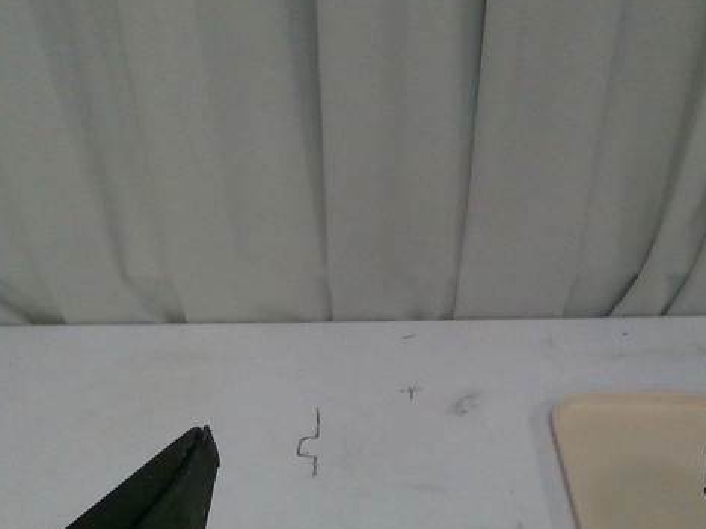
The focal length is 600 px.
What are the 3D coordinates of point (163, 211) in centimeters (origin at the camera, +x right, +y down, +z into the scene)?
(-16.0, -4.4, 52.8)

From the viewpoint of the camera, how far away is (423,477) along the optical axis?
42.1 cm

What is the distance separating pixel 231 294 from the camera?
0.584m

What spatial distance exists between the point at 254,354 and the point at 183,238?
123mm

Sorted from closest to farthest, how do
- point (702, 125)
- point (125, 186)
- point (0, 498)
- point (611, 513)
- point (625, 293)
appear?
point (611, 513) < point (0, 498) < point (702, 125) < point (125, 186) < point (625, 293)

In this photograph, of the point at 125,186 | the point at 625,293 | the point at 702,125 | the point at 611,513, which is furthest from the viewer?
the point at 625,293

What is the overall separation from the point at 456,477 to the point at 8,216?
435 mm

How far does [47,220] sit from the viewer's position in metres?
0.534

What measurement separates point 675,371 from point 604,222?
0.151m

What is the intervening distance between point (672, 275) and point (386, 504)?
1.190ft

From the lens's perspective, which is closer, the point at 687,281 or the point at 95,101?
the point at 95,101

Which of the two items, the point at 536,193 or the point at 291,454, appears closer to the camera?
the point at 291,454

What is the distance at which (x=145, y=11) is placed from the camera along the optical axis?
0.442 m

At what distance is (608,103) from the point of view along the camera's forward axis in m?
0.472

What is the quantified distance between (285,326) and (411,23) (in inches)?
12.23

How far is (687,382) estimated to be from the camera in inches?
19.98

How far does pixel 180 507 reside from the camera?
86mm

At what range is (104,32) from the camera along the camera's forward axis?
1.509ft

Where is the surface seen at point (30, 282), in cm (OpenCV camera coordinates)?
(-30.2, 1.8, 58.5)

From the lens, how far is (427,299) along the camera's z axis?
58.3 centimetres

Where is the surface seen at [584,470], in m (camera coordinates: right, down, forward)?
(0.168, 0.150, 0.416)

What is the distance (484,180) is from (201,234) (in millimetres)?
249

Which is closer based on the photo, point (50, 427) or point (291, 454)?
point (291, 454)
